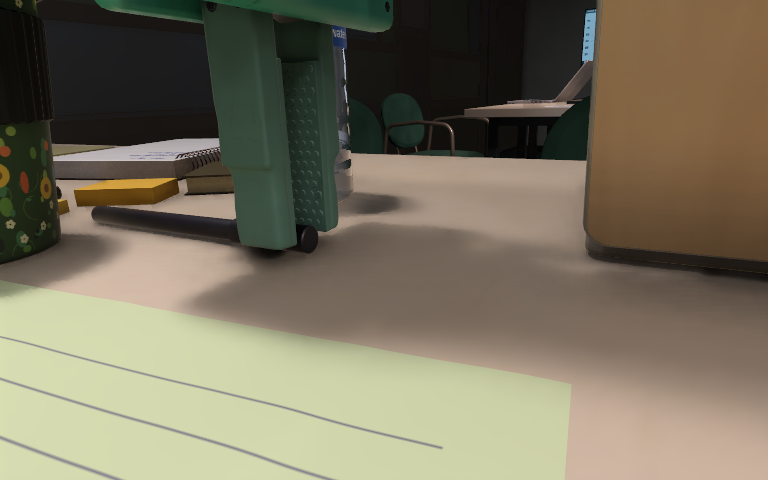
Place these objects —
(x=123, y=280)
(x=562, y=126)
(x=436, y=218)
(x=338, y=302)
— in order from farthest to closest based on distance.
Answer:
(x=562, y=126) → (x=436, y=218) → (x=123, y=280) → (x=338, y=302)

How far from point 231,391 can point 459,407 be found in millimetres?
50

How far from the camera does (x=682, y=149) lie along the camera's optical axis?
0.461 ft

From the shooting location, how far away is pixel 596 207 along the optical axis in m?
0.16

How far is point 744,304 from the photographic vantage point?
0.14m

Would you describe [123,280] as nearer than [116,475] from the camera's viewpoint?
No

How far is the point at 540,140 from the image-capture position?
6518 mm

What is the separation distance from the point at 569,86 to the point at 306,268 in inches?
93.82

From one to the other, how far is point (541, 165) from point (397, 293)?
29.9 cm

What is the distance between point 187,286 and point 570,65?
6.76 m

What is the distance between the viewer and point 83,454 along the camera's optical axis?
3.51 inches

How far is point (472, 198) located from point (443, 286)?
0.469ft

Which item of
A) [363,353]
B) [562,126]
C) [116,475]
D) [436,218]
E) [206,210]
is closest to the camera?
[116,475]

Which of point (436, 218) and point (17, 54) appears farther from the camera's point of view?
point (436, 218)

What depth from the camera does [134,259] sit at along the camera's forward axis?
201mm

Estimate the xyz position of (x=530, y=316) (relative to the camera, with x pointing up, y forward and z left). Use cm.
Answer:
(-2.2, 13.8, -4.2)

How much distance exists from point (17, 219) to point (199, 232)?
0.233ft

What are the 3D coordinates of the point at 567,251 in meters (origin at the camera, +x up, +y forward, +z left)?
(-0.005, 0.193, -0.073)

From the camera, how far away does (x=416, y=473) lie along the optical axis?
0.08 metres

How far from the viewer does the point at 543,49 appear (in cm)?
620.2

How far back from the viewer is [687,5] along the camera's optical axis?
0.12 meters

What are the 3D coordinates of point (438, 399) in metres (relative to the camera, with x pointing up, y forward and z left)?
(-0.034, 0.102, -0.012)

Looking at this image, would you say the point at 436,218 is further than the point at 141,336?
Yes
